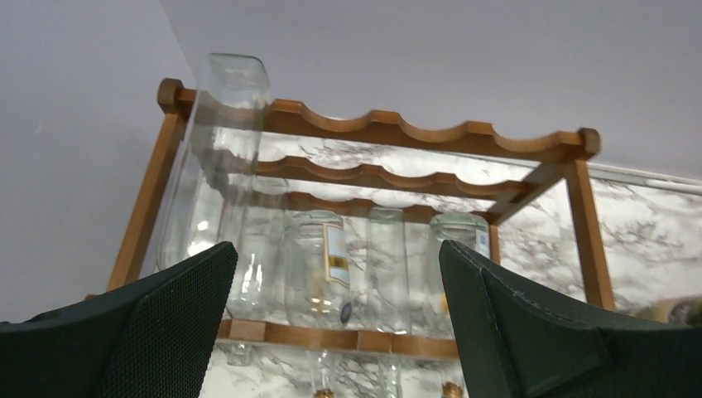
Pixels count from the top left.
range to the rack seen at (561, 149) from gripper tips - 32 cm
